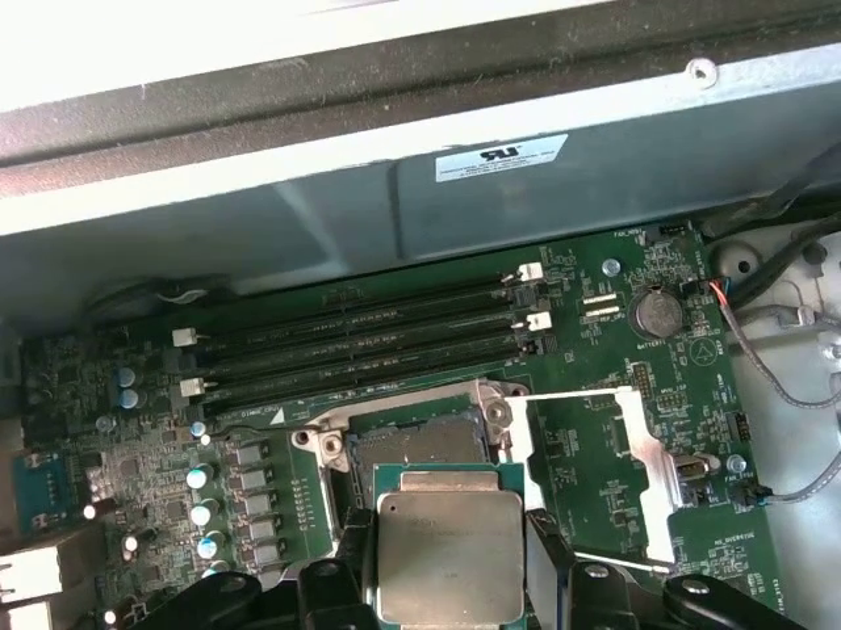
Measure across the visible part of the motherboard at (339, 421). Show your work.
Actual span ≈ 29.4 cm
Edge pixels: (23, 425), (745, 417)
Apparent span = √((745 − 23)² + (425 − 417)²) = 722 px
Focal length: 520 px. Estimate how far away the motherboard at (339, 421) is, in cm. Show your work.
Distance from the camera = focal length × actual span ÷ apparent span = 520 × 29.4 ÷ 722 = 21.2 cm
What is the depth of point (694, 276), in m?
0.230
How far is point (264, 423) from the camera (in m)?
0.221
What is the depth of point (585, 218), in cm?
21.0
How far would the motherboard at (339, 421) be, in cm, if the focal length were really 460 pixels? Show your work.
Distance from the camera = focal length × actual span ÷ apparent span = 460 × 29.4 ÷ 722 = 18.7 cm
